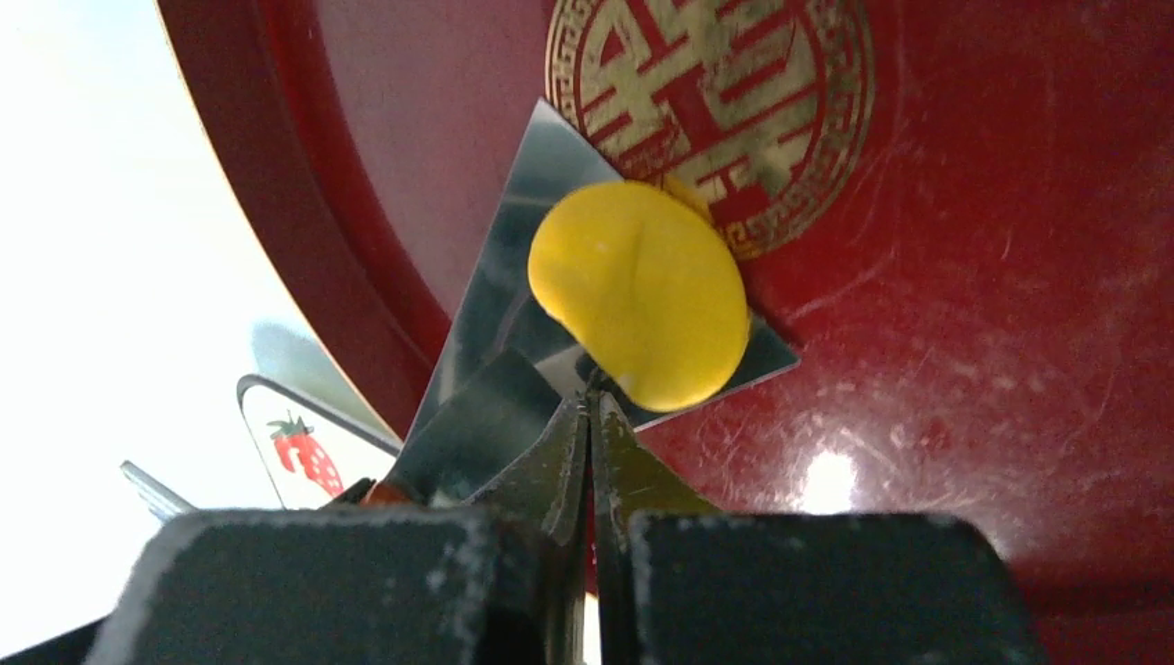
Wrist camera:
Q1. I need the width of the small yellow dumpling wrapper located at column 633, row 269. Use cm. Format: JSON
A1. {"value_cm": 5.6}

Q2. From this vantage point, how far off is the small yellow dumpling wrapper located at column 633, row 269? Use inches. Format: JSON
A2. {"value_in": 5.4}

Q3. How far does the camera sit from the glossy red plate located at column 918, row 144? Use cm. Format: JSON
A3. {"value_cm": 10.3}

